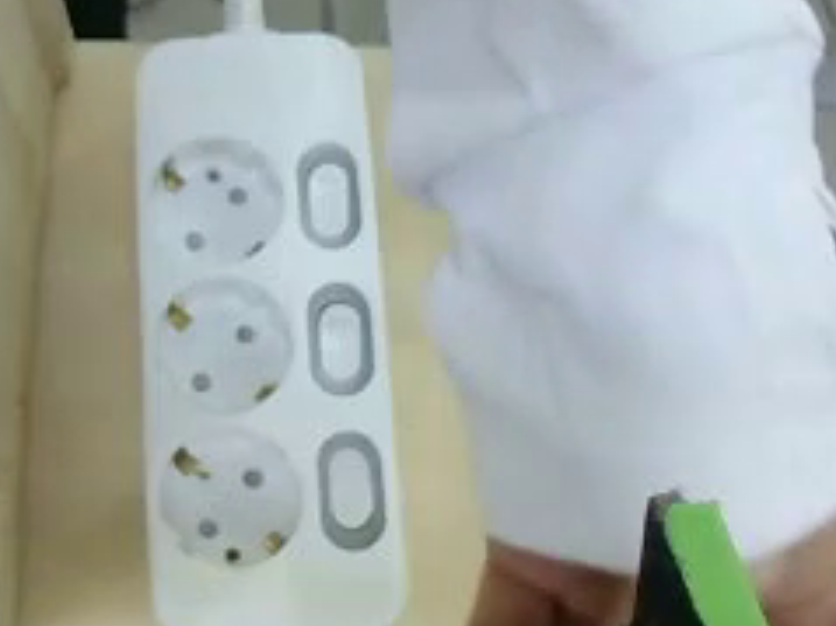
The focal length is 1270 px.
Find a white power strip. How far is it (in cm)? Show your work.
Location: (274, 344)
Endpoints: (139, 290), (383, 275)
Apparent span = √((383 - 139)² + (290 - 275)²) = 244 px
Real span ≈ 6.9 cm
Distance from the camera = focal length · real span / apparent span = 1270 · 6.9 / 244 = 35.9 cm
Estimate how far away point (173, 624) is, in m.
0.322
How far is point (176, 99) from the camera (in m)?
0.376
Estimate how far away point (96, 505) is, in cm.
37.1
